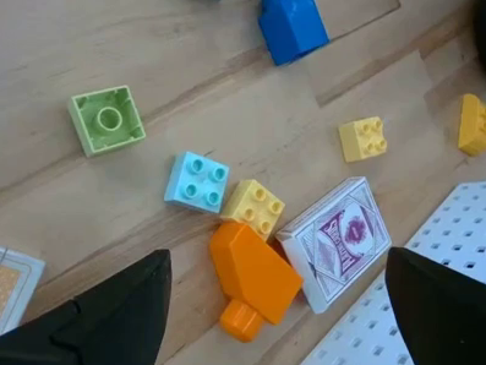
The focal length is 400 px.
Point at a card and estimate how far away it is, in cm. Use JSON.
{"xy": [338, 240], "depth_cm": 30.7}
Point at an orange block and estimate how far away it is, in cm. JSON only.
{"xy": [252, 278], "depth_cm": 25.1}
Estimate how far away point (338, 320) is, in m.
0.325
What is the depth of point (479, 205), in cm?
36.7
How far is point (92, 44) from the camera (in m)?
0.237
